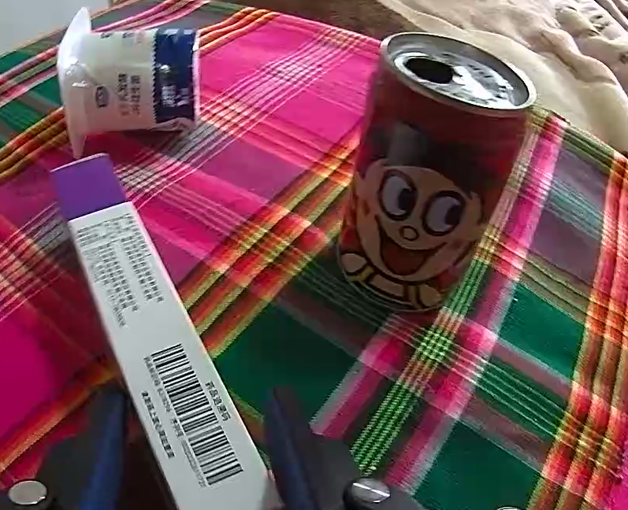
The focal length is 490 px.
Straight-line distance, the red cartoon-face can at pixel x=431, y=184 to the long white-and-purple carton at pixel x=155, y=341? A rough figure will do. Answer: It's about 9 centimeters.
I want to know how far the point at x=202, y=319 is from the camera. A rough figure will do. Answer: About 16 centimeters from the camera.
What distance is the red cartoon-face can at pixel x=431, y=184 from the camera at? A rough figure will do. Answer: Roughly 13 centimeters from the viewpoint.
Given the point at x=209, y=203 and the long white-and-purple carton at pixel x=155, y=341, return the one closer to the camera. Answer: It looks like the long white-and-purple carton at pixel x=155, y=341 is nearer.
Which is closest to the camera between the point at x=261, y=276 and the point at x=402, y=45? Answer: The point at x=402, y=45, it seems.
